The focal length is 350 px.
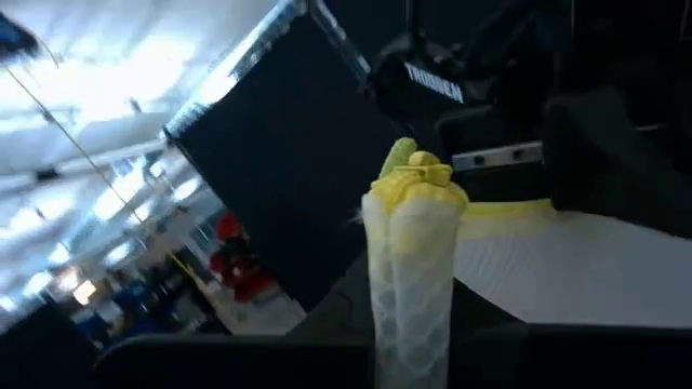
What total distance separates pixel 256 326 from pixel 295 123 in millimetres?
3178

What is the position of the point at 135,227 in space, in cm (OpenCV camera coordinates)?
(-224.8, 31.5, 366.8)

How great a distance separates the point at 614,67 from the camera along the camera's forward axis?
0.18 meters

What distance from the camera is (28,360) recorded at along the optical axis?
8.063ft

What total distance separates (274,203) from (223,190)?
247mm

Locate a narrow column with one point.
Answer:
(414, 270)

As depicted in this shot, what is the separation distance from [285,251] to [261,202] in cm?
23.5

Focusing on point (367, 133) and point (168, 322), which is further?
point (168, 322)

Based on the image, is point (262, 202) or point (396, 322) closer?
point (396, 322)

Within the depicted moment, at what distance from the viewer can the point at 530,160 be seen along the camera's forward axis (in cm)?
19.3

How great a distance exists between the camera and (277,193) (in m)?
1.43

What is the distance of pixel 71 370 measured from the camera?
100.89 inches

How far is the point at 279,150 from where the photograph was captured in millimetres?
1368

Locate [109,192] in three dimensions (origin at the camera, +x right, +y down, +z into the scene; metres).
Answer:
(-2.528, -0.050, 3.671)

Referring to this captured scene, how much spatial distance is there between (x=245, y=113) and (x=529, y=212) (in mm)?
1311

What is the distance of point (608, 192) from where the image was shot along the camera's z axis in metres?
0.16

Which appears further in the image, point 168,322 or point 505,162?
point 168,322

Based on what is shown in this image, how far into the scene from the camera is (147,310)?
3104 millimetres
